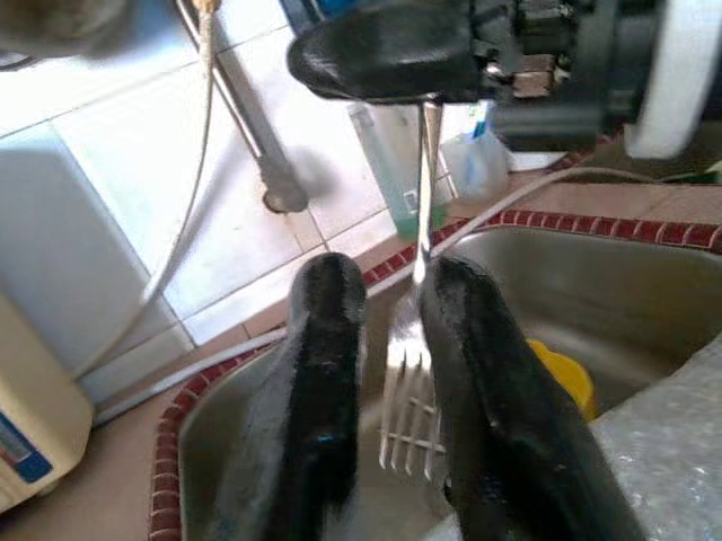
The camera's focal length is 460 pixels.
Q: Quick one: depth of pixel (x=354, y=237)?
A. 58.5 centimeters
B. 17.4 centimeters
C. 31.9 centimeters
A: A.
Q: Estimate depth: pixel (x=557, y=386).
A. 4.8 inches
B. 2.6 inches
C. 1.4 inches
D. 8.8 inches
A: B.
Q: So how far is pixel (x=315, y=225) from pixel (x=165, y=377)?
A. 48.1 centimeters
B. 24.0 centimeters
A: B.
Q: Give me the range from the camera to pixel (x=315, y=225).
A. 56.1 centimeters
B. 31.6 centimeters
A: A.
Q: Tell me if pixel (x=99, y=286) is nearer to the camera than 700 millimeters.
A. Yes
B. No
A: A.
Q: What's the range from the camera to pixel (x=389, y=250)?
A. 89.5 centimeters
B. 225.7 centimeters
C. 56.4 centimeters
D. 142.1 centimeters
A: C.
